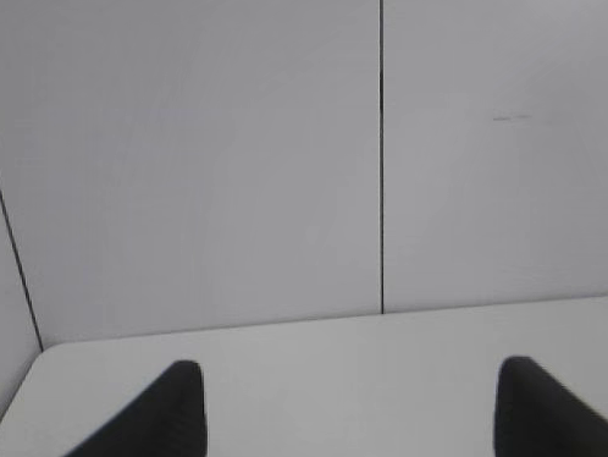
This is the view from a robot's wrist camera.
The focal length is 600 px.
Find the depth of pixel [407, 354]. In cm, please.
~64.2 centimeters
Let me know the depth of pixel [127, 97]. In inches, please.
~23.8 inches
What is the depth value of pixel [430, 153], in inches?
~25.0 inches
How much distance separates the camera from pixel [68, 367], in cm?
~68.4 centimeters
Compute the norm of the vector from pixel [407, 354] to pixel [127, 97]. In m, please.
~0.390 meters
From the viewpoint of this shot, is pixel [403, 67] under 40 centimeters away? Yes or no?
No
